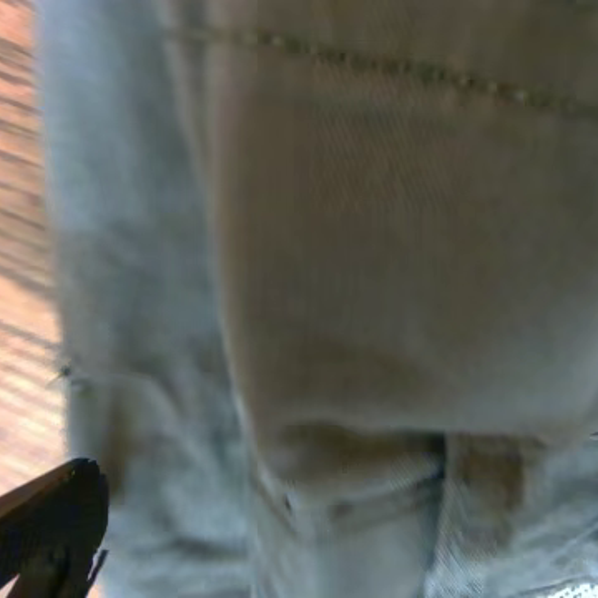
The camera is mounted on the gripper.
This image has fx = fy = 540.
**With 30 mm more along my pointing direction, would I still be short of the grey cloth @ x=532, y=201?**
No.

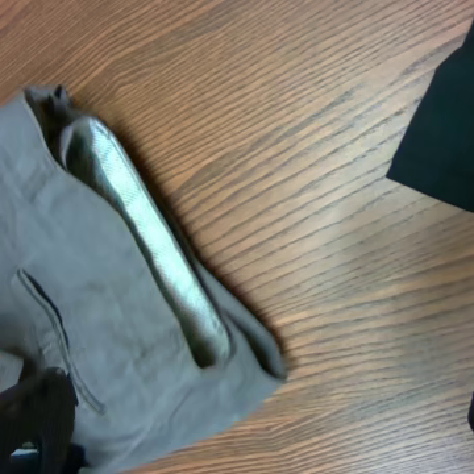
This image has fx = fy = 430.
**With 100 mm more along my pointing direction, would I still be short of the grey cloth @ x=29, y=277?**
Yes.

